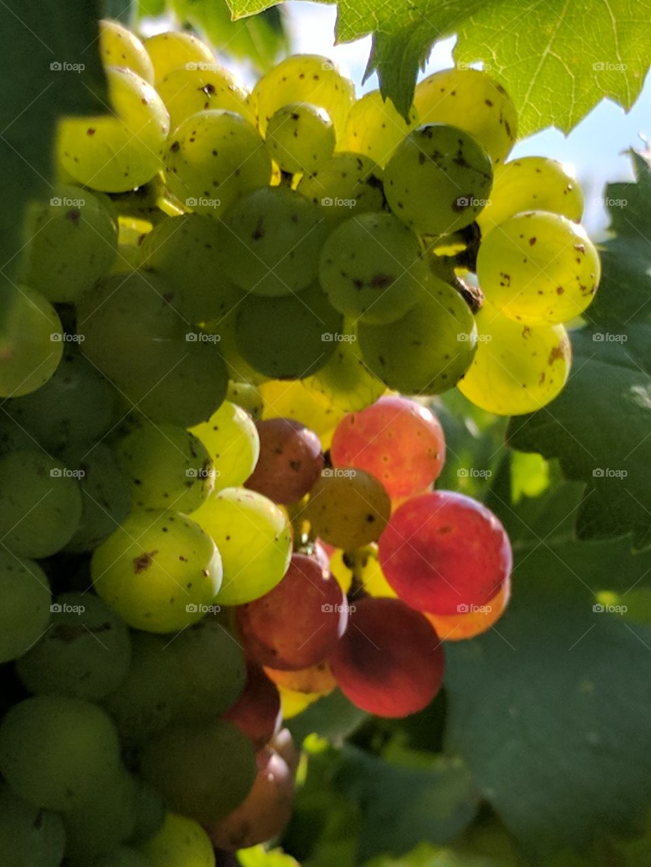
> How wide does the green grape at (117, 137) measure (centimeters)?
1.3
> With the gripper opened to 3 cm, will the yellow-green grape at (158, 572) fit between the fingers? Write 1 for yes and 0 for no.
1
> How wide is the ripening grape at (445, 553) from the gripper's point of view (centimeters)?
1.5
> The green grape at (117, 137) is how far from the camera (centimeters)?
15.2
